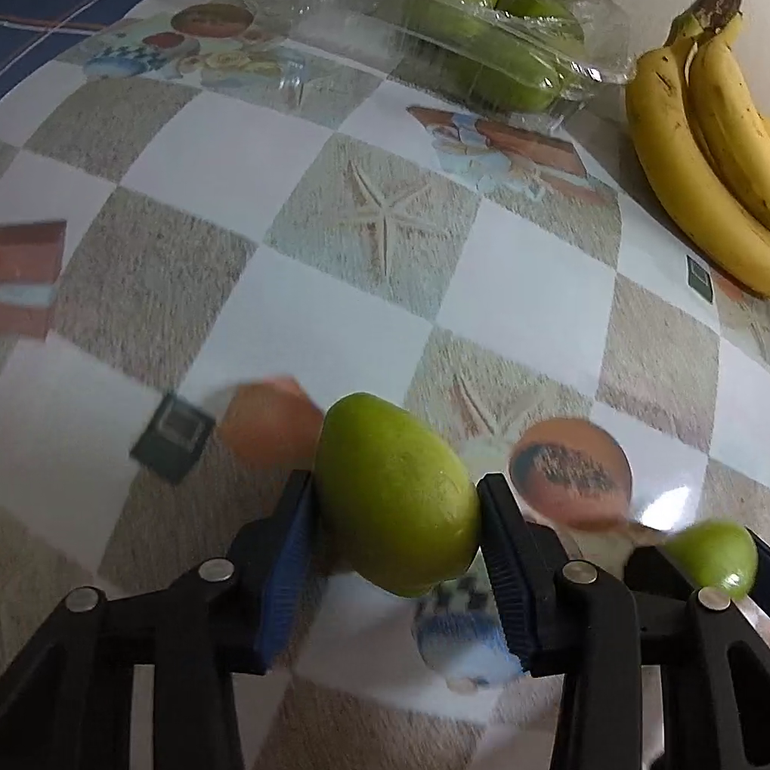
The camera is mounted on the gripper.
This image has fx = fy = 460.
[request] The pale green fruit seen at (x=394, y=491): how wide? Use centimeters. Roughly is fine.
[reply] Approx. 3 cm.
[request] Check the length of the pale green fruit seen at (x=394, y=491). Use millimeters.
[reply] Approx. 51 mm.
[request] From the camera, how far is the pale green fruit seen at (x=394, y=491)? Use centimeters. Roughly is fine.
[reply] Approx. 10 cm.
